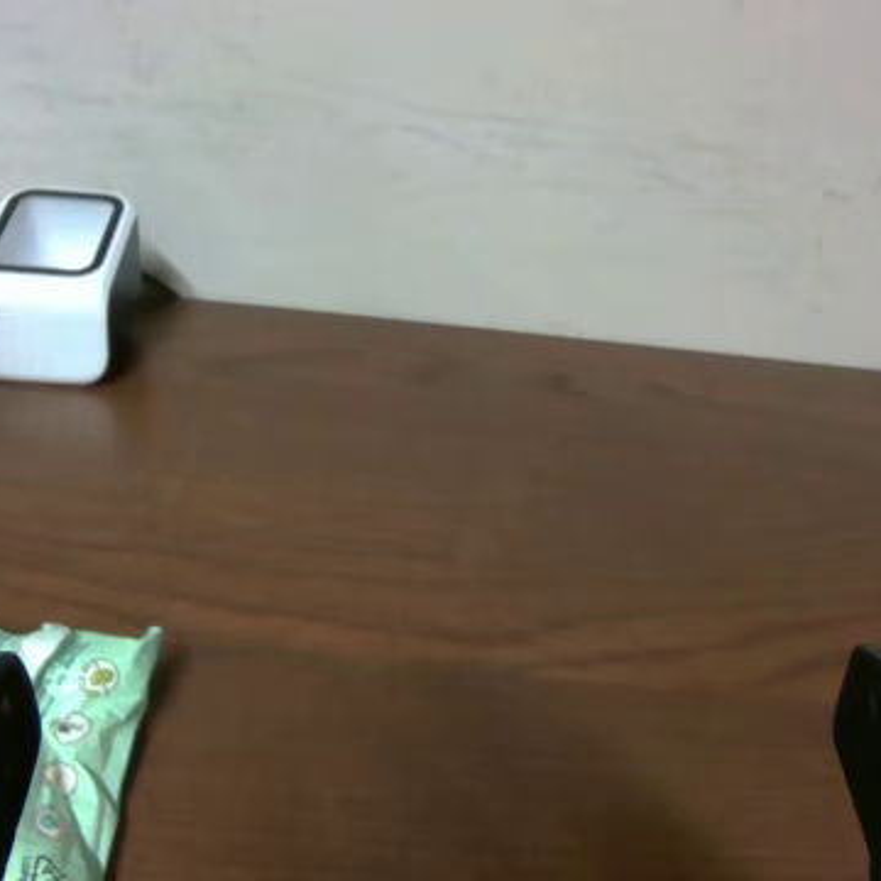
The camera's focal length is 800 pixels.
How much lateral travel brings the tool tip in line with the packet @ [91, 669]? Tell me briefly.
Measured sideways from the fingers, the position of the packet @ [91, 669] is 11.0 centimeters left.

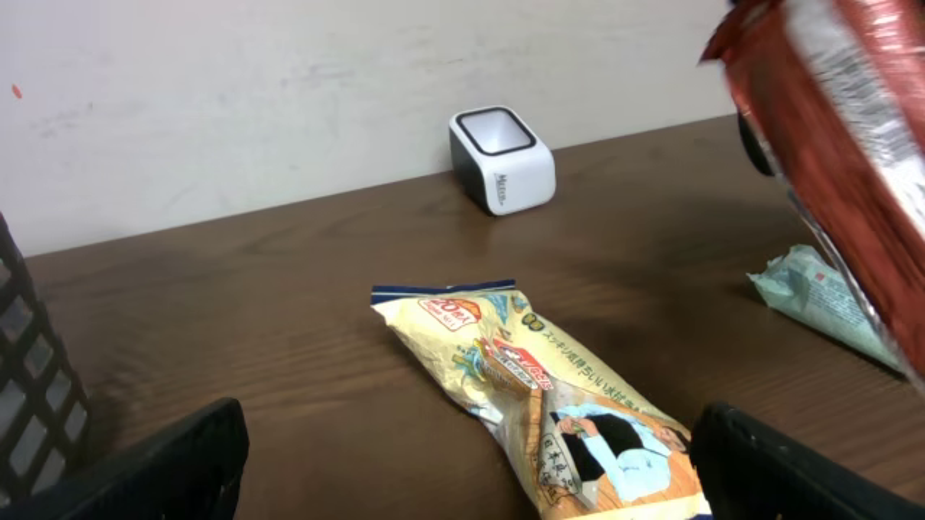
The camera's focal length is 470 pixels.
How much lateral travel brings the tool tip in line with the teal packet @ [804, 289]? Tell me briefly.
Measured sideways from the fingers, the position of the teal packet @ [804, 289] is 24.4 centimeters right.

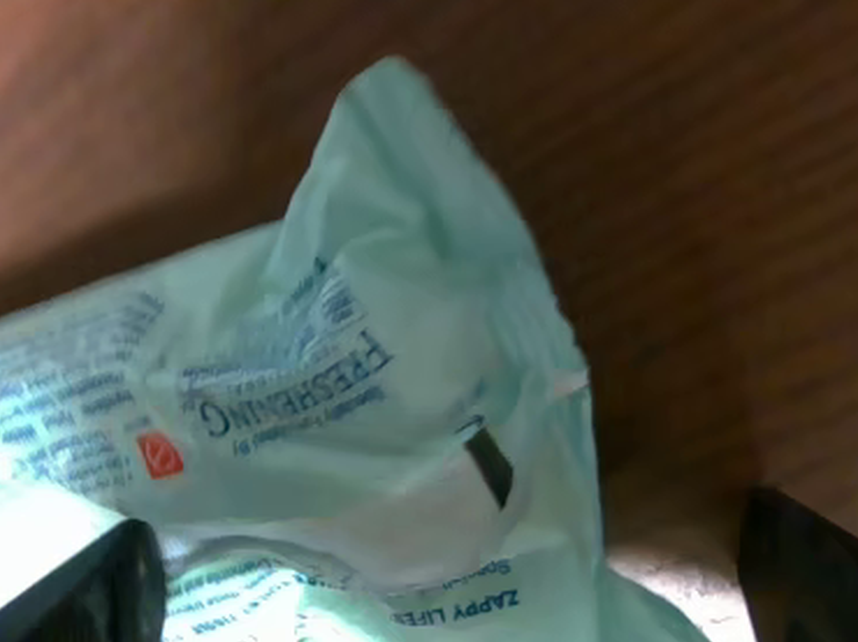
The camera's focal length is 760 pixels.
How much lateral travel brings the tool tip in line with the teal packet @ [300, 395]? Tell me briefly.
Measured sideways from the fingers, the position of the teal packet @ [300, 395] is 1.5 centimeters left.

